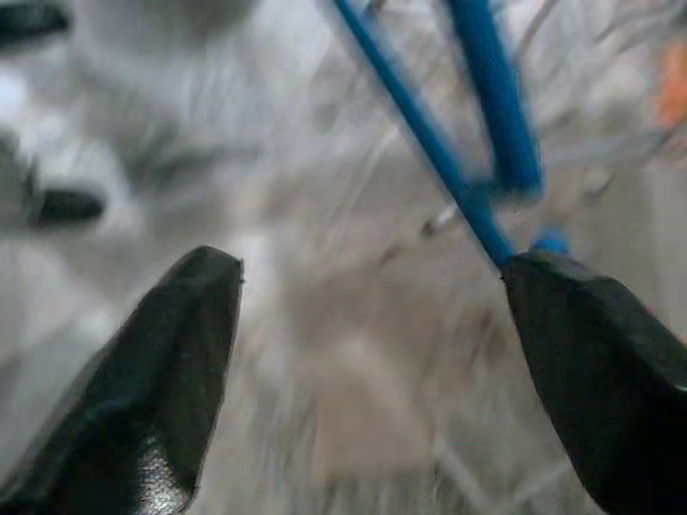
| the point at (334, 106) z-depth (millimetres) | 873 |
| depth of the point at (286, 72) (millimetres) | 843 |
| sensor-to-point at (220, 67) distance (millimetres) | 812 |
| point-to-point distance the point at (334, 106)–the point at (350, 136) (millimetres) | 67 |
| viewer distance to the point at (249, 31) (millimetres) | 823 |
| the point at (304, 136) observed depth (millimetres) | 860 |
